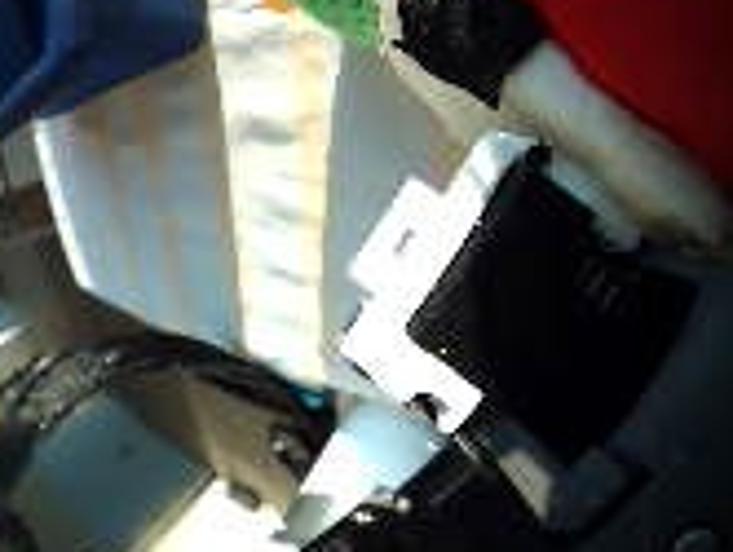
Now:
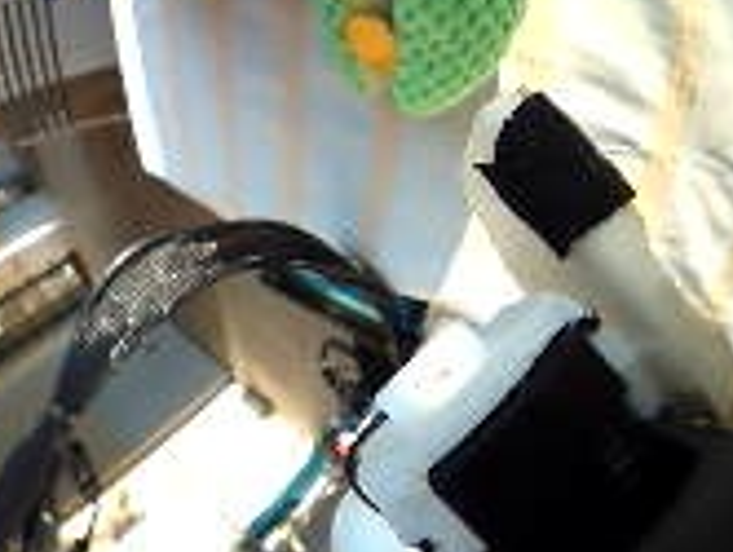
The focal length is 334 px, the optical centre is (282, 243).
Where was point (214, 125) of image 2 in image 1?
[122, 251]
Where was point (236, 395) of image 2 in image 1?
[222, 491]
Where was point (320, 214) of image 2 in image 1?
[208, 323]
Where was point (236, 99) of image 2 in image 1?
[133, 230]
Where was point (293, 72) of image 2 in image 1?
[166, 210]
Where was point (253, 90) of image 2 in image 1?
[143, 223]
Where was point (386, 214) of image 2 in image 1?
[253, 316]
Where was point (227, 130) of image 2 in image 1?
[132, 254]
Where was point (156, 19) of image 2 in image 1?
[68, 161]
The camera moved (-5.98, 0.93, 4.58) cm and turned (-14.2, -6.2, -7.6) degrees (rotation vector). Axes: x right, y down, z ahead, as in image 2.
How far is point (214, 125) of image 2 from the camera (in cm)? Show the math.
Match in image 1: (122, 251)
Lens distortion: too large to triangulate
Depth by eye ≈ 26.4 cm
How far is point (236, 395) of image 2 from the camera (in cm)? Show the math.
Match in image 1: (222, 491)
Lens distortion: too large to triangulate
Depth by eye ≈ 305.0 cm
